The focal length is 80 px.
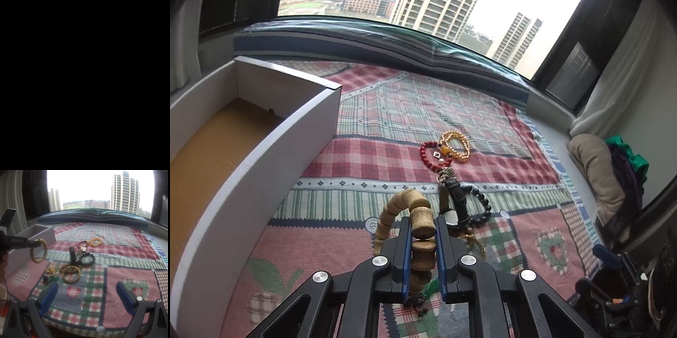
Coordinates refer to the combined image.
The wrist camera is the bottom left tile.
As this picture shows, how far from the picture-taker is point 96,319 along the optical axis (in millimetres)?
160

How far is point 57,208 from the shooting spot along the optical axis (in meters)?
0.826

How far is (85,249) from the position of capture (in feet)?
1.275

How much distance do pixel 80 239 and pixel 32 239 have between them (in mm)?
288

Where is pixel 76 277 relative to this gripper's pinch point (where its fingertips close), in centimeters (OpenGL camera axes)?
(-3.2, -3.8, -15.0)

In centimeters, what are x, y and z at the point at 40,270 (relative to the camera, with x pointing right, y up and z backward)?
(-19.4, -7.1, -30.8)

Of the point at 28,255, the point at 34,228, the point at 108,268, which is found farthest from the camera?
the point at 34,228

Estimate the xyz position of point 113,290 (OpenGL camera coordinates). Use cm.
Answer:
(9.4, -11.7, -22.5)

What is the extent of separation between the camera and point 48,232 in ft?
1.396

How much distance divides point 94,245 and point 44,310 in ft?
1.264

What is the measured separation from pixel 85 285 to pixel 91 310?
8.7cm

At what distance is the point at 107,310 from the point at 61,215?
82.8 centimetres

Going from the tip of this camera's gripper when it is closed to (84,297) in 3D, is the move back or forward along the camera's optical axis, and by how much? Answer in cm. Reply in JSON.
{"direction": "forward", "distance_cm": 8.9}

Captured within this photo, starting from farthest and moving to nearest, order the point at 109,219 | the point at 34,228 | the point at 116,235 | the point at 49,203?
the point at 49,203 > the point at 109,219 > the point at 34,228 > the point at 116,235

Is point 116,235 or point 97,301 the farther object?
point 116,235

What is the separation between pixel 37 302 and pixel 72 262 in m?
0.246

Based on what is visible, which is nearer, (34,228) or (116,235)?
(116,235)

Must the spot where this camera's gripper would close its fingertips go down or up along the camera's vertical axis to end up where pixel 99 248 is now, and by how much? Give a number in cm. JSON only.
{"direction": "up", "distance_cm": 7.5}

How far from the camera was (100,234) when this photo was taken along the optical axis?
521 mm

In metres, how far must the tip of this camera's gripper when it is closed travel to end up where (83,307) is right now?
0.126

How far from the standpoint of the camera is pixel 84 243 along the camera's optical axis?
1.487 feet

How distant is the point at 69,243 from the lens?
18.04 inches

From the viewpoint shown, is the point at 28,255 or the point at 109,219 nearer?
the point at 28,255

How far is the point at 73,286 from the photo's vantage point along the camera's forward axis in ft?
0.819

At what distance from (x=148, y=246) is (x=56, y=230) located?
72.7 cm

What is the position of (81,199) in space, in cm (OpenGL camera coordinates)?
(-3.2, 60.2, -73.1)

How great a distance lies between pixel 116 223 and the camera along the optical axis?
656mm
